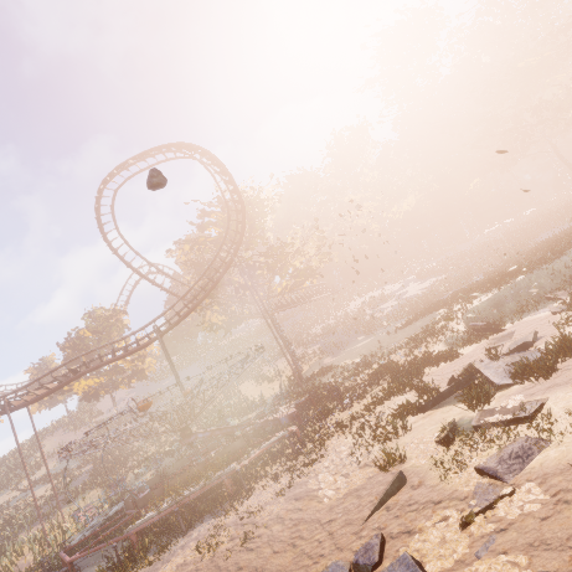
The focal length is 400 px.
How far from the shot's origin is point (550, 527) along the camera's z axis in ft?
17.5

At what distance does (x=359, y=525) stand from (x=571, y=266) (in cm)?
1696

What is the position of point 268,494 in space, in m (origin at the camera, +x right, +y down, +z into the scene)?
(-0.52, 5.48, 11.29)

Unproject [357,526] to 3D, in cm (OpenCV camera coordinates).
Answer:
(126, 431, 787)

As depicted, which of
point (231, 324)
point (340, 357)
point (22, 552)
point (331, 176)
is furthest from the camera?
point (331, 176)

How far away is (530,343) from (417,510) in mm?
7809

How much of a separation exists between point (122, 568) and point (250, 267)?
26727 millimetres

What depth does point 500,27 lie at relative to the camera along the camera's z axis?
54.2 metres

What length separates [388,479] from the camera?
9.13 meters

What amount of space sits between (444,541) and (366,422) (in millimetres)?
7164

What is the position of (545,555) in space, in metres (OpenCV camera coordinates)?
(2.84, 2.93, 4.98)

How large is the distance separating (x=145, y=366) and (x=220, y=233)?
21.1 m

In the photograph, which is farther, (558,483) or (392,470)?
(392,470)

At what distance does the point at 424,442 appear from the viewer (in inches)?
391

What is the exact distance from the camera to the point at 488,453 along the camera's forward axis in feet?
25.6

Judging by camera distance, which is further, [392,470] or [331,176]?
[331,176]

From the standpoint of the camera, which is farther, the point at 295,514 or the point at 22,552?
the point at 22,552

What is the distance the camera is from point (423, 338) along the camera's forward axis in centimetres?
2113

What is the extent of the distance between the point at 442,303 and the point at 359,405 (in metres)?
16.5

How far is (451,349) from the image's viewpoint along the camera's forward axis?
17052mm

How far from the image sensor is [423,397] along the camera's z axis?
1345 centimetres

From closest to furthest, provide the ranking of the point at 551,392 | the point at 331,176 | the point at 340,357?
the point at 551,392, the point at 340,357, the point at 331,176

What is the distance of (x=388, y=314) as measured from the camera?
45.0 meters
